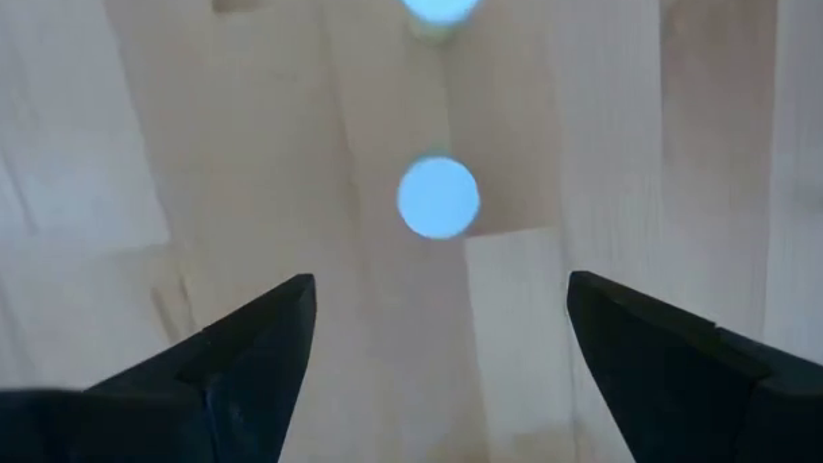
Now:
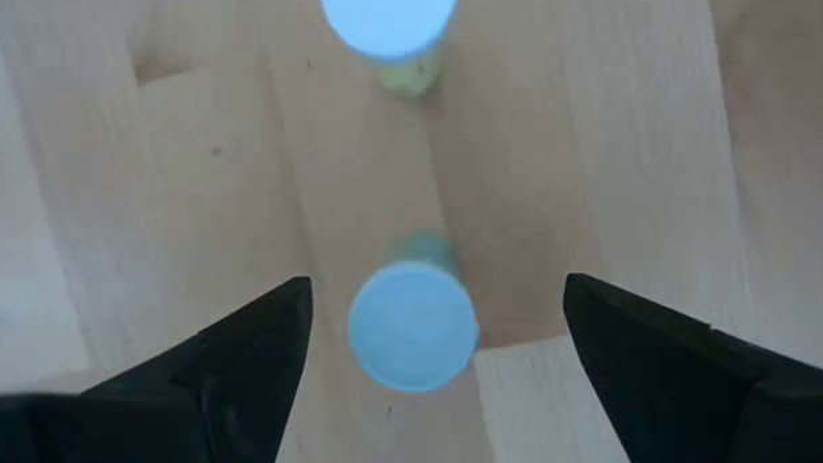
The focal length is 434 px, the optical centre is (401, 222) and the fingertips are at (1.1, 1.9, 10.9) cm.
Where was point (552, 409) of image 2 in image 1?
[519, 282]
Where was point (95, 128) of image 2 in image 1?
[178, 51]
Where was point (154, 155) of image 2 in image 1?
[227, 76]
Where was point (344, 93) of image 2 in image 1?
[381, 36]
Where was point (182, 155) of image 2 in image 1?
[250, 77]
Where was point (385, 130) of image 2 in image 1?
[411, 69]
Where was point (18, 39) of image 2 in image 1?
out of view
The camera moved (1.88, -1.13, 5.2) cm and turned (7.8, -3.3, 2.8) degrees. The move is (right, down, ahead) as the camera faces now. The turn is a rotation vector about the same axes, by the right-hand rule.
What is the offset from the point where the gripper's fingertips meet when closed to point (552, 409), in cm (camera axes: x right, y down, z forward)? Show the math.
Same point in image 1: (519, 282)
Lens distortion: small
Corrected for the turn = (519, 282) rotated by (-7.8, 3.3, -2.8) degrees = (555, 339)
Parallax in y = 339 - 409 = -70 px
Pixels from centre = 339 - 222 = 117 px
Depth = (focal length · move down - pixels from centre · move ahead) / parallax = (434 · (-1.13) - 117 · 5.2) / (-70) = (-490.42 - 608.4) / (-70) = -1098.82 / (-70) = 15.7 cm
Right of the camera = (x - centre x) · depth / focal length = (552 - 401) · 15.7 / 434 = 5.5 cm
Down from the camera = (y - centre y) · depth / focal length = (409 - 222) · 15.7 / 434 = 6.8 cm
Offset = (right, down, depth) - fingertips = (5.5, 6.8, 15.7) - (1.1, 1.9, 10.9) = (4.4, 4.9, 4.8) cm
Between the fingers? no
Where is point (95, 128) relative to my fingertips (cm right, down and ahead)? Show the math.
Same point in image 1: (178, 51)
Lens distortion: small
Corrected for the turn = (178, 51) rotated by (-7.8, 3.3, -2.8) degrees = (211, 129)
Parallax in x = 211 - 95 = 116 px
Pixels from centre = 211 - 401 = -190 px
Depth = (focal length · move right - pixels from centre · move ahead) / parallax = (434 · 1.88 - (-190) · 5.2) / 116 = (815.92 - (-988)) / 116 = 1803.92 / 116 = 15.6 cm
Right of the camera ≈ -11.2 cm
Down from the camera ≈ -3.4 cm
Offset = (right, down, depth) - fingertips = (-11.2, -3.4, 15.6) - (1.1, 1.9, 10.9) = (-12.3, -5.3, 4.7) cm
Between the fingers? no
